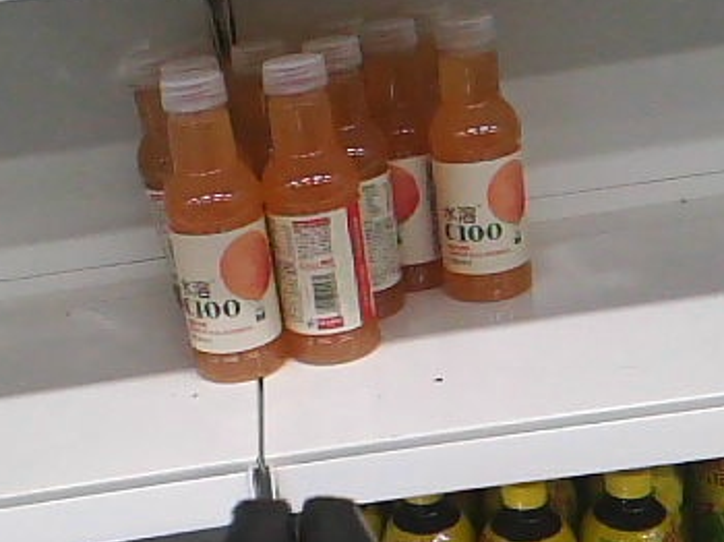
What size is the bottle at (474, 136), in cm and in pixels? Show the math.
Physical size ≈ 19.5 cm
Edges: (463, 18), (490, 300)
Size in pixels = √((490 - 463)² + (300 - 18)²) = 283 px
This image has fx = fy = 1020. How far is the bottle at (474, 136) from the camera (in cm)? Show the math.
Depth = focal length · physical size / size in pixels = 1020 · 19.5 / 283 = 70.3 cm
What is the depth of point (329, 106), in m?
0.633
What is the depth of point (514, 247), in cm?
72.4
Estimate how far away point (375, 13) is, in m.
0.825
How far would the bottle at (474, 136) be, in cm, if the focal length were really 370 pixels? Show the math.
Depth = focal length · physical size / size in pixels = 370 · 19.5 / 283 = 25.5 cm
